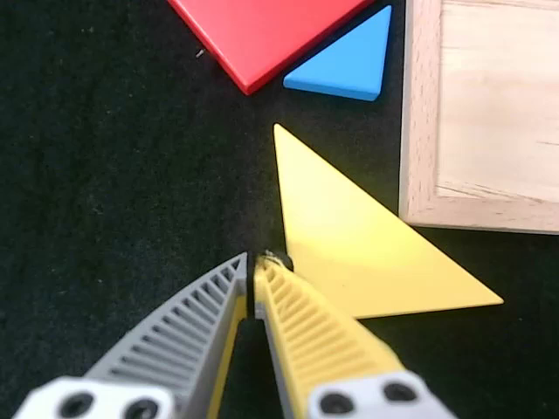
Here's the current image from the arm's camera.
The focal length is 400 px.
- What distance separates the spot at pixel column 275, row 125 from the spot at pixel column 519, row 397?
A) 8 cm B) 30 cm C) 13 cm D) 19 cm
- C
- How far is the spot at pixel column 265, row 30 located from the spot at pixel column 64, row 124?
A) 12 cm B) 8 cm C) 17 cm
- B
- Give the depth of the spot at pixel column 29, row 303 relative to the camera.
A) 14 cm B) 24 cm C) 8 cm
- A
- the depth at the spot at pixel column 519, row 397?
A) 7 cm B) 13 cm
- B
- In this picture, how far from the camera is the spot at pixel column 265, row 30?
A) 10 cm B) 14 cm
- B
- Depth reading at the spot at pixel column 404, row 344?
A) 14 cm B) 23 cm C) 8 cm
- A
